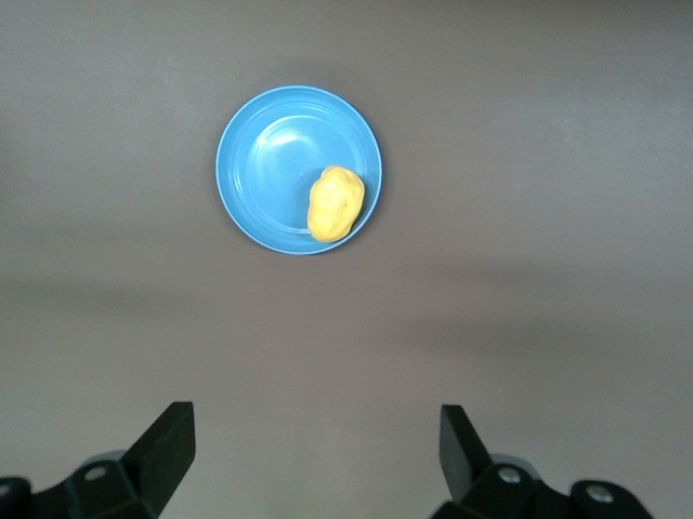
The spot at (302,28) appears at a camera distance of forty-nine centimetres.
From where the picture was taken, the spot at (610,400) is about fifty-eight centimetres away.
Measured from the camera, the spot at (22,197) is fifty-three centimetres away.
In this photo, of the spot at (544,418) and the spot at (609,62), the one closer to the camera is the spot at (609,62).
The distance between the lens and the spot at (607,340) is fifty-six centimetres.
